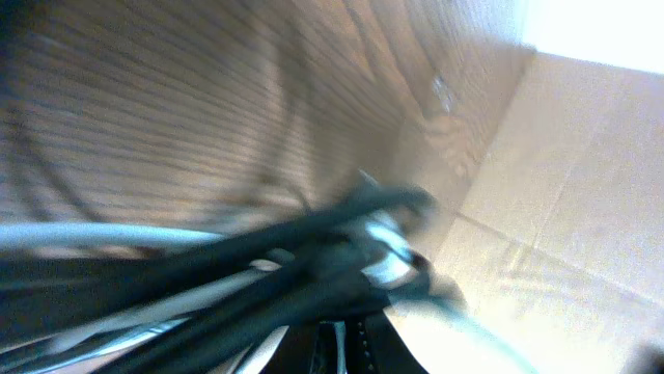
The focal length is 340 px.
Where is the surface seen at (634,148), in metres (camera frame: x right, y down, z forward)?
(0.584, -0.078, 0.650)

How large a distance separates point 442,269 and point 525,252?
0.18 m

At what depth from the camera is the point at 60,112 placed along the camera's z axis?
8.6 cm

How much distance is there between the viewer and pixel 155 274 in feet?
0.41

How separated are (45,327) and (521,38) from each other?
2.239ft

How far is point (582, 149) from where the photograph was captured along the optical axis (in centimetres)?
68.6

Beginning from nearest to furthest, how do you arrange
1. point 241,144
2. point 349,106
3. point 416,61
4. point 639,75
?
point 241,144 < point 349,106 < point 416,61 < point 639,75

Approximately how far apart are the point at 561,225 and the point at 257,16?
30.27 inches

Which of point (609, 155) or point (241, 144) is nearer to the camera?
point (241, 144)

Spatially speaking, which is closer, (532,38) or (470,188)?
(532,38)

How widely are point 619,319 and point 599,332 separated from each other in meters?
0.04

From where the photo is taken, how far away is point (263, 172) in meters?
0.16

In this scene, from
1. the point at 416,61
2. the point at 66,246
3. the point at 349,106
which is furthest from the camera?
the point at 416,61

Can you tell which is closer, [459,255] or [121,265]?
[121,265]

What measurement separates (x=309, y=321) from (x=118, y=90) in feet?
0.27

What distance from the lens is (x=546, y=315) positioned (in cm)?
69.0

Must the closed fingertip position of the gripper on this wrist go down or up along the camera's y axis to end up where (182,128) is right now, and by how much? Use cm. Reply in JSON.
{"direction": "up", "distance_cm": 5.4}

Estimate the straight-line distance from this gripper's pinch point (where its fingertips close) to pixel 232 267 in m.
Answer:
0.07

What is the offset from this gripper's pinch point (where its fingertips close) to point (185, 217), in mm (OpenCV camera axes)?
(-59, -22, 39)

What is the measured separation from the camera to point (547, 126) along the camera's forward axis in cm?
71.9

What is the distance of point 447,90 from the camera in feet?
1.13

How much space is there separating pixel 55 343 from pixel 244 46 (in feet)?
0.38

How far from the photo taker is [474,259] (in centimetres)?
76.2

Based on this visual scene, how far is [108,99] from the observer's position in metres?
0.09

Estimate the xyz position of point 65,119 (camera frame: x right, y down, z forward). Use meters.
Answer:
(-0.071, -0.018, 0.088)

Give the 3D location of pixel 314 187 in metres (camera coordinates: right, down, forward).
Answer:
(-0.012, 0.000, 0.208)

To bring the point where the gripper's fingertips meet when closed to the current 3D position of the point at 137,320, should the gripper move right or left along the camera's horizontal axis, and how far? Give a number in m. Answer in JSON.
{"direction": "left", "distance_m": 0.069}
